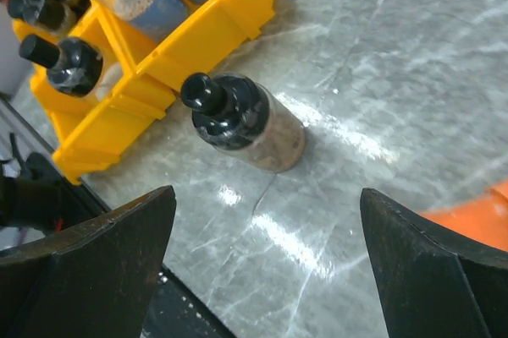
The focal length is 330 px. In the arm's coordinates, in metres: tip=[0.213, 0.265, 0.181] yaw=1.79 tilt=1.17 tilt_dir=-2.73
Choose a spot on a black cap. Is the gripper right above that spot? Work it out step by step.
Black cap: at (36, 50)
Going straight down, the gripper lands at: (351, 218)
Gap right in the image: about -0.238 m
Gap up in the image: about 0.145 m
Image right, in the arm's axes = (cos(yaw), sin(yaw)) = (cos(1.79), sin(1.79)) = (-0.217, 0.976)
Image up, in the arm's axes = (-sin(yaw), cos(yaw)) = (-0.976, -0.217)
Move = gap right * image right + gap up * image up = -0.238 * (-0.217, 0.976) + 0.145 * (-0.976, -0.217) = (-0.090, -0.264) m
Goal = tip + move = (0.213, 0.265) + (-0.090, -0.264) = (0.123, 0.001) m
Length of the move = sqrt((-0.090)^2 + (-0.264)^2) = 0.279 m
Lined up (within 0.02 m)? 0.279 >= 0.02, so no
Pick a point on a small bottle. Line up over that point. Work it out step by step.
Small bottle: at (238, 117)
Going straight down, the gripper lands at: (351, 218)
Gap right in the image: about -0.050 m
Gap up in the image: about 0.064 m
Image right, in the arm's axes = (cos(yaw), sin(yaw)) = (cos(1.79), sin(1.79)) = (-0.217, 0.976)
Image up, in the arm's axes = (-sin(yaw), cos(yaw)) = (-0.976, -0.217)
Move = gap right * image right + gap up * image up = -0.050 * (-0.217, 0.976) + 0.064 * (-0.976, -0.217) = (-0.052, -0.063) m
Goal = tip + move = (0.213, 0.265) + (-0.052, -0.063) = (0.161, 0.202) m
Length of the move = sqrt((-0.052)^2 + (-0.063)^2) = 0.082 m
Lined up already (within 0.02 m)? 0.082 >= 0.02, so no
